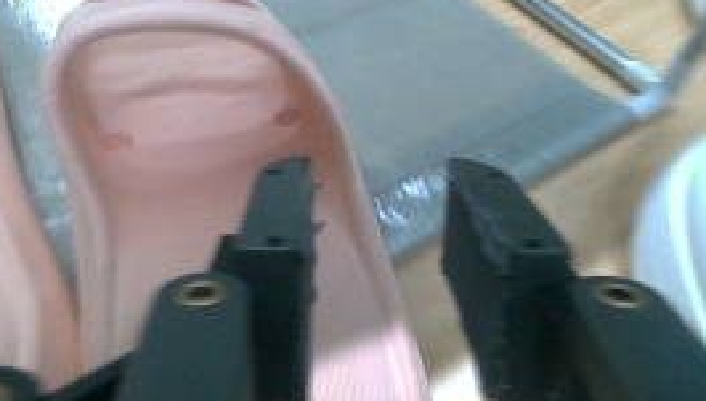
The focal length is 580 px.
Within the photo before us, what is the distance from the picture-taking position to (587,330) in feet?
0.231

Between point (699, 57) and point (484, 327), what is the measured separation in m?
0.230

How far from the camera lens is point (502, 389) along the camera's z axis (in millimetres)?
86

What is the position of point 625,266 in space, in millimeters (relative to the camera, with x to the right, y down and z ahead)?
(105, 26, 223)

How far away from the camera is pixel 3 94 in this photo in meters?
0.251

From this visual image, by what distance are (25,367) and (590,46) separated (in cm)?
28.8

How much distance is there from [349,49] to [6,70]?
160mm

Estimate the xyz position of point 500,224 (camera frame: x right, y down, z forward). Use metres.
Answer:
(0.023, 0.004, 0.089)

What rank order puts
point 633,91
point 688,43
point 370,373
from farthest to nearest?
1. point 633,91
2. point 688,43
3. point 370,373

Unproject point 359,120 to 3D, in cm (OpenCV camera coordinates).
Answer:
(0.3, -3.5, 25.8)

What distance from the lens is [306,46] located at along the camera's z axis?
0.287 meters

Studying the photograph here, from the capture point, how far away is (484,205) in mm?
95

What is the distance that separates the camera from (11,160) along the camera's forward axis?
193mm

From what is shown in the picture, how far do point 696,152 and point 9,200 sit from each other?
23.6 centimetres

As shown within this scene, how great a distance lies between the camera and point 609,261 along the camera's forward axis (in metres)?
0.224

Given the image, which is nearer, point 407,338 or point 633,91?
point 407,338

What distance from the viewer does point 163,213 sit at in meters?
0.183

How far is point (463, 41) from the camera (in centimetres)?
29.9

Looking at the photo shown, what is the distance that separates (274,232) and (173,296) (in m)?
0.018

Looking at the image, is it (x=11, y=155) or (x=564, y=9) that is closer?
(x=11, y=155)

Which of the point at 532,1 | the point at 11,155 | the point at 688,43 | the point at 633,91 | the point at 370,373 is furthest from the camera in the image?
the point at 532,1

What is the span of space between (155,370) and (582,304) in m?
0.053

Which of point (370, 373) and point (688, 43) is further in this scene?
point (688, 43)
